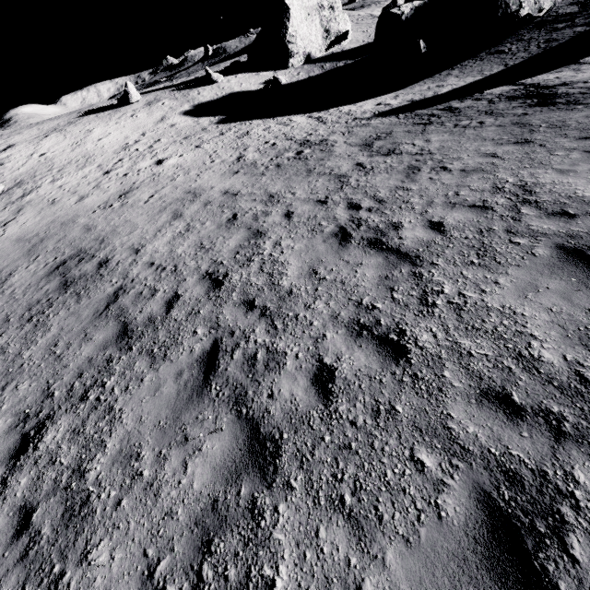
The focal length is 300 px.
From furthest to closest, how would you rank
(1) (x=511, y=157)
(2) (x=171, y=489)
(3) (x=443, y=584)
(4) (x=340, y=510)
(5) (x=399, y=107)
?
(5) (x=399, y=107), (1) (x=511, y=157), (2) (x=171, y=489), (4) (x=340, y=510), (3) (x=443, y=584)

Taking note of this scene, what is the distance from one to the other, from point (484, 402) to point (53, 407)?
6.45 m

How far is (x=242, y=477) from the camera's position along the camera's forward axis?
3326 millimetres

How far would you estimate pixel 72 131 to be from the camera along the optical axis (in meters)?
25.2

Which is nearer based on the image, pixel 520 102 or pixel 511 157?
pixel 511 157

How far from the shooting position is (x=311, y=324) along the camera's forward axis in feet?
15.9

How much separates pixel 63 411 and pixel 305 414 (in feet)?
13.7

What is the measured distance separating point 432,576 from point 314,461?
4.33 feet

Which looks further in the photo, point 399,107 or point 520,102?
point 399,107

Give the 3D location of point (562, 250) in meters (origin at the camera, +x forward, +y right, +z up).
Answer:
(4.54, 4.12, 0.69)

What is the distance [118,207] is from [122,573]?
13.3 meters

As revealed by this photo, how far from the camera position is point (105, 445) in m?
4.17

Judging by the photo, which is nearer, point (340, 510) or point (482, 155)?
point (340, 510)

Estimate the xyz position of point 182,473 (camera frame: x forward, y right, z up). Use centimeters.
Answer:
(357, -135, -216)

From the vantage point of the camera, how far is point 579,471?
2533mm

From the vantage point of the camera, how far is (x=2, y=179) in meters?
18.9

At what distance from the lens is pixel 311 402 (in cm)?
379

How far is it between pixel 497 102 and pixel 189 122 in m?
22.8

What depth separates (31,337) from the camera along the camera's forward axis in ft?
22.4

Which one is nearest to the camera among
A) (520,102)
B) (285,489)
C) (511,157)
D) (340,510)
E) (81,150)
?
(340,510)

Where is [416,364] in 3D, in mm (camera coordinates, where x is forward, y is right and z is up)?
(3744, 1539, -883)

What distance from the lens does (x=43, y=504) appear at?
12.3 feet

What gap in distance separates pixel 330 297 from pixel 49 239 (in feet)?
40.5
